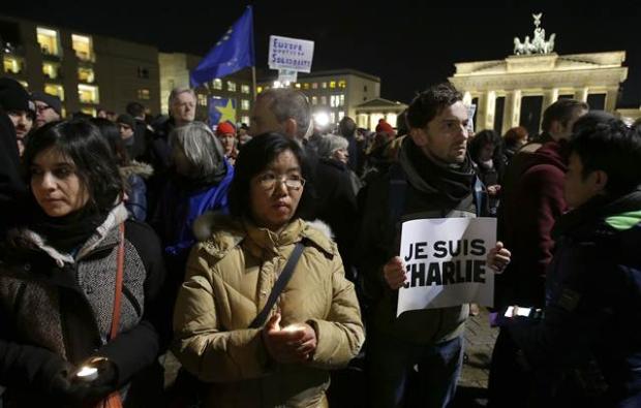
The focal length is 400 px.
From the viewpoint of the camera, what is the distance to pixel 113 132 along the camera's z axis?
136 inches

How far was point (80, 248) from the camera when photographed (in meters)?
1.86

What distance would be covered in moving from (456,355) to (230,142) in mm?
4196

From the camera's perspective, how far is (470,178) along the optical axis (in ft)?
8.39

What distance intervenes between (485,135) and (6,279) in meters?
6.65

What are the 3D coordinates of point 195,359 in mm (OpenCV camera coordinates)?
(-561, 702, 1777)

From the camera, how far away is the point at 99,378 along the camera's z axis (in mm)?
1740

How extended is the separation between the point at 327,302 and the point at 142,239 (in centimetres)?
102

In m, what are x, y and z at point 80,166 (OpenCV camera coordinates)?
(-1.15, -0.18, 1.88)

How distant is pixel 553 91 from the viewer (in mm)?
55844

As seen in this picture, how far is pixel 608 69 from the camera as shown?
5097 cm

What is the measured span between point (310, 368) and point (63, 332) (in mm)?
1175

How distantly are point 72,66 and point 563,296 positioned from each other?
58.8 meters

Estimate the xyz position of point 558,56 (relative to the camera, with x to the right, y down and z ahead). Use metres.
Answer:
(32.33, -20.06, 53.59)

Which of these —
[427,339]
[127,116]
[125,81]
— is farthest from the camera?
[125,81]

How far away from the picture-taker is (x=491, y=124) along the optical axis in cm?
6084

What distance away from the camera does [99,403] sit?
1.84 m

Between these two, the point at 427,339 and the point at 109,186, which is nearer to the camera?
the point at 109,186

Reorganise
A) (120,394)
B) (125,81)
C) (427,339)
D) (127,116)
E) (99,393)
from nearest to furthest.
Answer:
(99,393), (120,394), (427,339), (127,116), (125,81)

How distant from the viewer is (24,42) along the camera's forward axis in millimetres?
43750

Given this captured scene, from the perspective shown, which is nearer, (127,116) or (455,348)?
(455,348)

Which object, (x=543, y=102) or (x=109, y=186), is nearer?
(x=109, y=186)

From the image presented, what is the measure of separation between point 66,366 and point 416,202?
2.03 m
